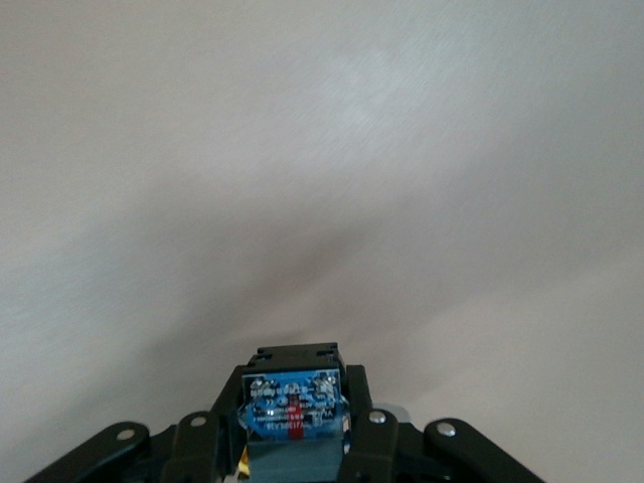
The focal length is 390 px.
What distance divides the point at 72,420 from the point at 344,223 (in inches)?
6.82

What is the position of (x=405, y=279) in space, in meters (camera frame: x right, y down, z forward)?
(0.041, 0.018, 0.197)

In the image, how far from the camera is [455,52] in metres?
0.181

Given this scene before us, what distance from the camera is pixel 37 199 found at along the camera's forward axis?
0.181 meters

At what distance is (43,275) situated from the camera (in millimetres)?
187

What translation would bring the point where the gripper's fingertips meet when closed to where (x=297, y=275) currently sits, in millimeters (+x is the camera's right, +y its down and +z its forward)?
(-3, -44, 30)

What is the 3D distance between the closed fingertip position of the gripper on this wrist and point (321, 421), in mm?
36

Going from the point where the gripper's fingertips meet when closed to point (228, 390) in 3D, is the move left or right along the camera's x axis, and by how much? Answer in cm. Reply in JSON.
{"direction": "left", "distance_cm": 2.3}

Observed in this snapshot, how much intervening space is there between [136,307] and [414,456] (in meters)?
0.149

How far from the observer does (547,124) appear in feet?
0.620

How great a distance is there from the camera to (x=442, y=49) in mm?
180

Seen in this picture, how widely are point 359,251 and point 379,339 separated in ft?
0.158

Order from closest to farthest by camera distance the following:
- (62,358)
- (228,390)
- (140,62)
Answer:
(228,390)
(140,62)
(62,358)

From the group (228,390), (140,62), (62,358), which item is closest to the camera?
(228,390)

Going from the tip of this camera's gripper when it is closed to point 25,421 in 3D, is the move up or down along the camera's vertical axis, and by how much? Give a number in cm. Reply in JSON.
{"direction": "down", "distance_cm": 3.2}

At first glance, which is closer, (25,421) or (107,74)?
(107,74)

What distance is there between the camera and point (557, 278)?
0.667 feet

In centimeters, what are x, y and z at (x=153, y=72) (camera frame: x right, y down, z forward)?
(-7.7, -7.7, 17.4)

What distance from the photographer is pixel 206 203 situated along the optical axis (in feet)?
0.609

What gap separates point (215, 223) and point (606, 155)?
197mm

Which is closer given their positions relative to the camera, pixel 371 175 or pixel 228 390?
pixel 228 390

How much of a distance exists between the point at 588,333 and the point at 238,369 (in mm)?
186

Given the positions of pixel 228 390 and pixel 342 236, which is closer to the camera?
pixel 228 390

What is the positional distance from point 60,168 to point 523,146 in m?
0.221

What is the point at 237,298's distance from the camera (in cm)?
19.4

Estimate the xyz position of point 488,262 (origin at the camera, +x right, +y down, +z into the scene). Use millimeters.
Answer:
(84, 10, 199)

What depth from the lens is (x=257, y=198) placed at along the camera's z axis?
187 mm
